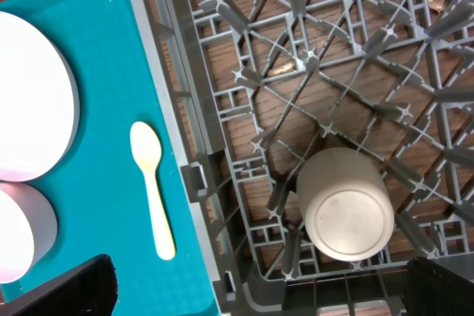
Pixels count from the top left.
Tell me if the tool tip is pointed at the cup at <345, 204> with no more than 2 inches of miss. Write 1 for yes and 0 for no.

0

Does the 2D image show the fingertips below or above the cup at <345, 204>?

below

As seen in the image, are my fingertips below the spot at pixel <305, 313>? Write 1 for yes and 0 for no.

0

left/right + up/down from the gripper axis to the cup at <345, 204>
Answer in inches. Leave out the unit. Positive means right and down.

2.1, 1.4

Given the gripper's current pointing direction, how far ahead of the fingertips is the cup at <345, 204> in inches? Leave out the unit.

3.6

